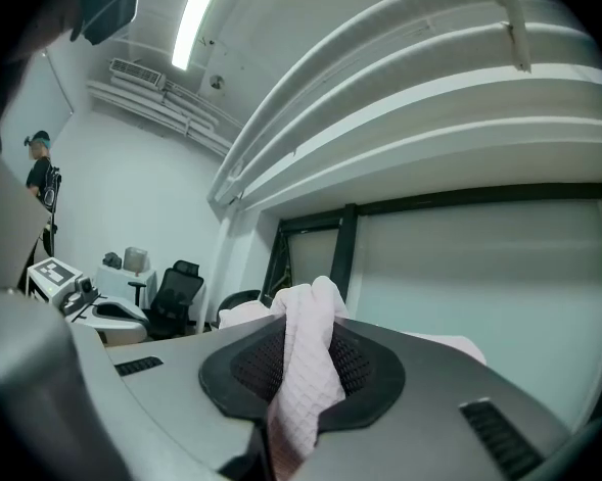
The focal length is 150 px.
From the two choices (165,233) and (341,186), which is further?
(165,233)

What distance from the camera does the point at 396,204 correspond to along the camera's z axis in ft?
2.746

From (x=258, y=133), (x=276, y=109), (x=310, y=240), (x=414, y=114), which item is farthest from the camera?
(x=310, y=240)

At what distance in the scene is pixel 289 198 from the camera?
121.2 cm

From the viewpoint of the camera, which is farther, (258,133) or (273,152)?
(273,152)

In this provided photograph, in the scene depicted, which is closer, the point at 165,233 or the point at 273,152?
the point at 273,152

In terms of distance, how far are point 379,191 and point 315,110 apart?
1.837 ft

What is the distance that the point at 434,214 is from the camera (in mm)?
690

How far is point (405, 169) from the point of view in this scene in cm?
58.4

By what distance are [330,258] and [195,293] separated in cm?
158.6

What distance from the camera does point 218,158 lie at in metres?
2.202

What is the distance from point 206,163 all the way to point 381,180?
2539 mm

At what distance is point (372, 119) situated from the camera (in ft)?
1.977

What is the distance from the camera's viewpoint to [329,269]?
1.275 meters

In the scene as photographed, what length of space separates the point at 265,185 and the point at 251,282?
1.019 metres

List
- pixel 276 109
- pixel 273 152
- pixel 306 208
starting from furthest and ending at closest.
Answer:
pixel 306 208 > pixel 273 152 > pixel 276 109

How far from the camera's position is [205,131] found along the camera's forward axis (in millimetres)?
1663

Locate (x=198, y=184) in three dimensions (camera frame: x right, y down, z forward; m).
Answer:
(-1.570, -0.856, 2.048)

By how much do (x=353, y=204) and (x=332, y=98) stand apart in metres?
0.669

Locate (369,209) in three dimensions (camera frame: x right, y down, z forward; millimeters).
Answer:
(464, -208, 980)

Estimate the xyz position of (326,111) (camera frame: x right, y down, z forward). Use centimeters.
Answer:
(11.9, -61.6, 60.4)

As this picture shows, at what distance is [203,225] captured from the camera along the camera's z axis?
2.124 metres

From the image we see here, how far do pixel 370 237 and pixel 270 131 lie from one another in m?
1.944
